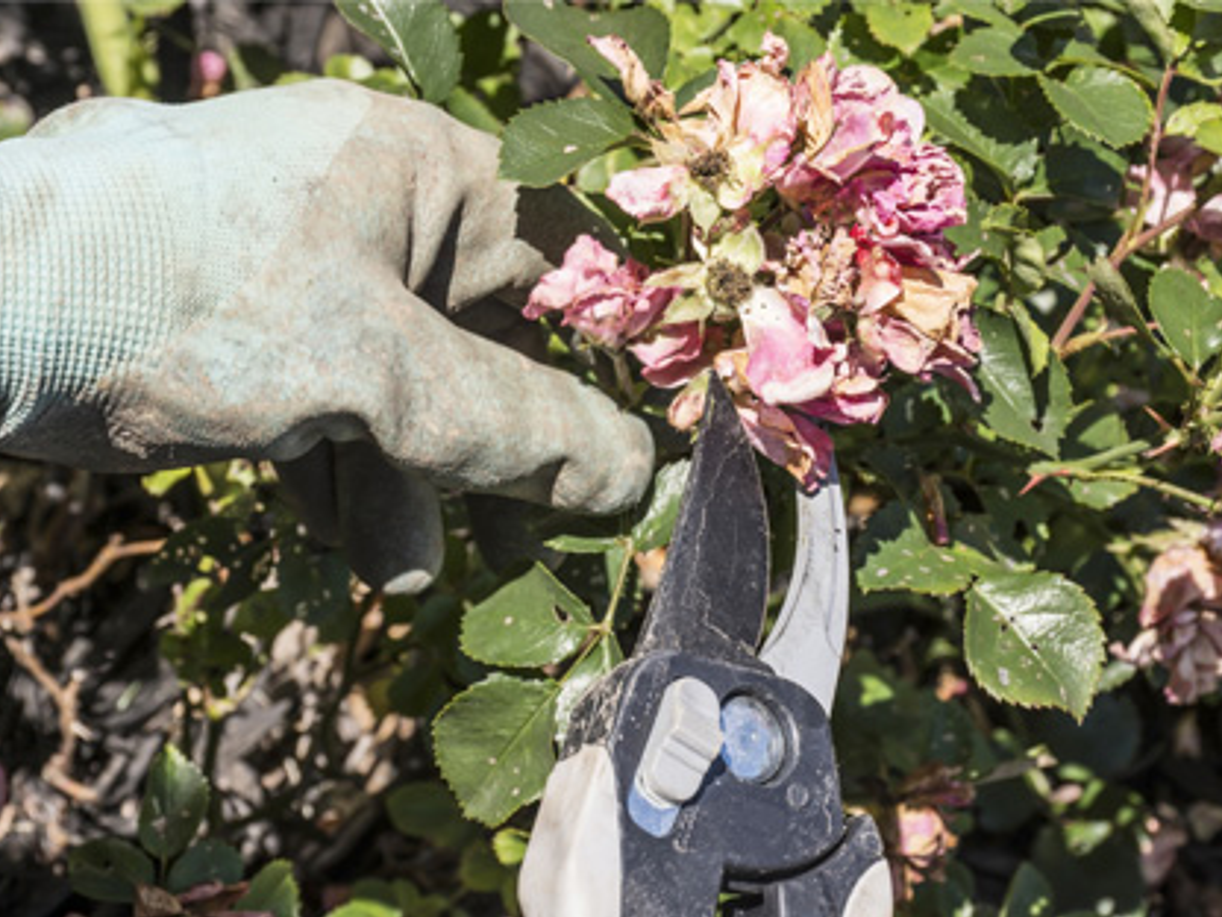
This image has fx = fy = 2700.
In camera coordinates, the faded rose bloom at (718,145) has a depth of 489 mm.
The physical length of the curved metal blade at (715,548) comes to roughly 49 mm.
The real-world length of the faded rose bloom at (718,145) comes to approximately 40 mm.
